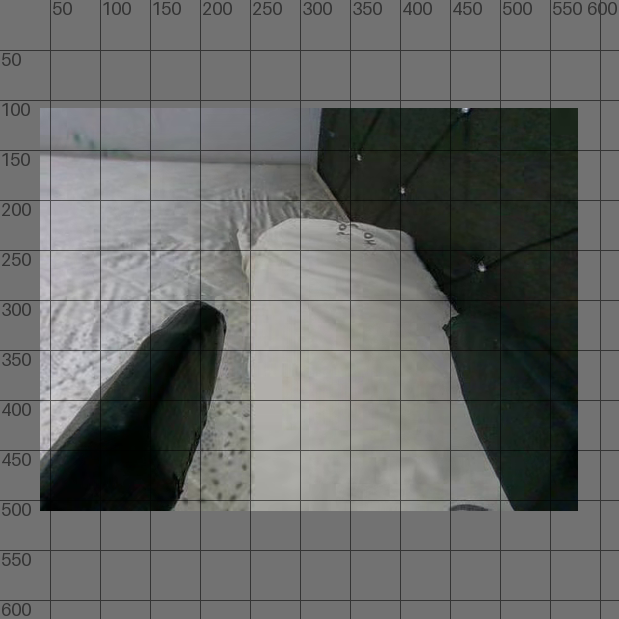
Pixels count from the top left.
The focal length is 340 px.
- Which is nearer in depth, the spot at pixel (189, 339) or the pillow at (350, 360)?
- the spot at pixel (189, 339)
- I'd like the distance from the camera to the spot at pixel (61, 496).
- 46 millimetres
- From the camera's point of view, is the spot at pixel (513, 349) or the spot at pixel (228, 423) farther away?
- the spot at pixel (228, 423)
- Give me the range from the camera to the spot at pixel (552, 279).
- 412 millimetres
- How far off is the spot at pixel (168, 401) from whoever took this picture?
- 64 millimetres
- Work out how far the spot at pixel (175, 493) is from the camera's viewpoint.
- 71 millimetres
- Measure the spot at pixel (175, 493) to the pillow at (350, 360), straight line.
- 316 millimetres
